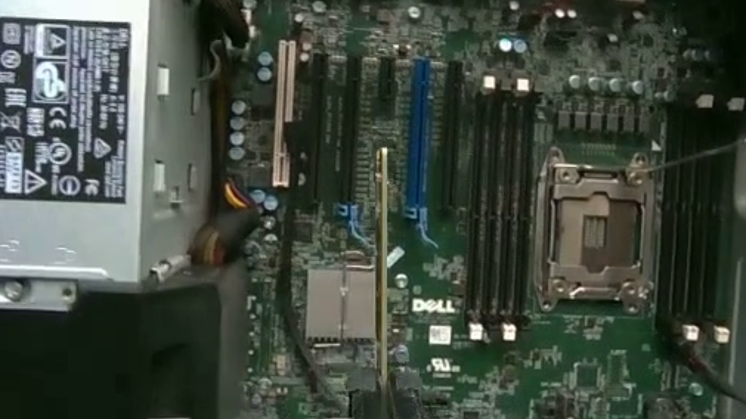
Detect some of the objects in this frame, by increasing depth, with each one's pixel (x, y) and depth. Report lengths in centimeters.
1. white expansion slot: [287, 50], 34.4 cm
2. black memory slot: [353, 65], 35.1 cm
3. blue expansion slot: [420, 111], 35.2 cm
4. black memory slot: [315, 121], 35.4 cm
5. black memory slot: [454, 78], 35.5 cm
6. black memory slot: [497, 117], 36.0 cm
7. black memory slot: [474, 213], 36.1 cm
8. black memory slot: [510, 145], 36.2 cm
9. black memory slot: [523, 186], 36.2 cm
10. metal CPU socket: [594, 232], 36.6 cm
11. black memory slot: [666, 266], 36.9 cm
12. black memory slot: [702, 134], 36.9 cm
13. black memory slot: [709, 226], 37.0 cm
14. black memory slot: [687, 219], 37.0 cm
15. black memory slot: [724, 129], 37.1 cm

